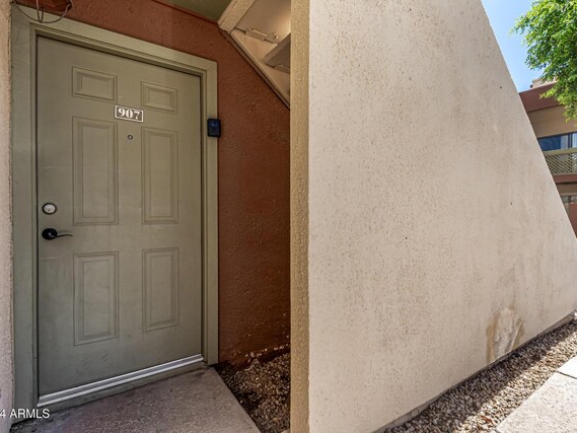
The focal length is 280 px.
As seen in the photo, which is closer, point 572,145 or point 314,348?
point 314,348

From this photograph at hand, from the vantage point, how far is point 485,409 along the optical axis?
182 centimetres

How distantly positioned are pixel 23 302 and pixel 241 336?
1432 mm

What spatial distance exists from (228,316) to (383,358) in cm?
132

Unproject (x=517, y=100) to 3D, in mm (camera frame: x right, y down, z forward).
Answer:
(1959, -987, 2306)

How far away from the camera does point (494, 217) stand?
6.87 ft

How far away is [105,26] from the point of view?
6.32 feet

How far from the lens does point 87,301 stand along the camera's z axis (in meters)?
1.93

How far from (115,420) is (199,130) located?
2.00m

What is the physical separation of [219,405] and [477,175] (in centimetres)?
235

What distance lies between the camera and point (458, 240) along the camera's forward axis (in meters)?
1.84

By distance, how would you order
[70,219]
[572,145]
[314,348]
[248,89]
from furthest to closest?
1. [572,145]
2. [248,89]
3. [70,219]
4. [314,348]

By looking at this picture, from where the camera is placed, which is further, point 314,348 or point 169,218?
point 169,218

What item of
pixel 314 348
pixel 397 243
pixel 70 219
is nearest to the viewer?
pixel 314 348

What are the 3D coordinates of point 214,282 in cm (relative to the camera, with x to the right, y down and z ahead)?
(-58, 52, 226)

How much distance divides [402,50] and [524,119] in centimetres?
166

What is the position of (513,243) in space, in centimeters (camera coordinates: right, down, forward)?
(188, 23, 225)

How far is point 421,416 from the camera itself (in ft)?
5.68

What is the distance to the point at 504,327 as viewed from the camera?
2234 mm

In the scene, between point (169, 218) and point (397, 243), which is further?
point (169, 218)

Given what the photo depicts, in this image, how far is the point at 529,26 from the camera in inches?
237

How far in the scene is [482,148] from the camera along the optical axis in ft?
6.62

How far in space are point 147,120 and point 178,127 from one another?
214mm
